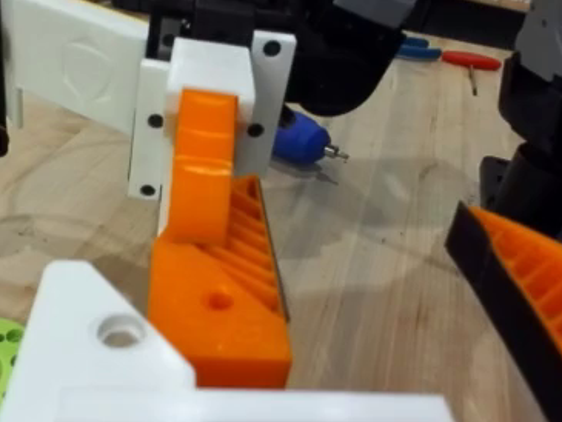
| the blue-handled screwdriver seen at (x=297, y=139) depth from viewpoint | 517 mm |
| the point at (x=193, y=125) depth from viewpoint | 136 mm |
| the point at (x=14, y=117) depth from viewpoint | 240 mm |
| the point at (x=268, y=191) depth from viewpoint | 495 mm |
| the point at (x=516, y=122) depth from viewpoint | 437 mm |
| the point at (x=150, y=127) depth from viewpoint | 192 mm |
